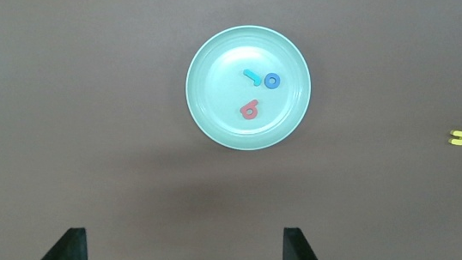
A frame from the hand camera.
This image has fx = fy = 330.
As the gripper's camera sees it, which way, up or down, to aim at the green plate at (218, 114)? Answer in JSON.
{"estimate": "up"}

Should the TCP slide left or right to align with the green plate at (218, 114)? Answer in JSON.
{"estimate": "right"}

Range to the green plate at (218, 114) (inches)? Answer in JSON.
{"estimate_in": 21.5}

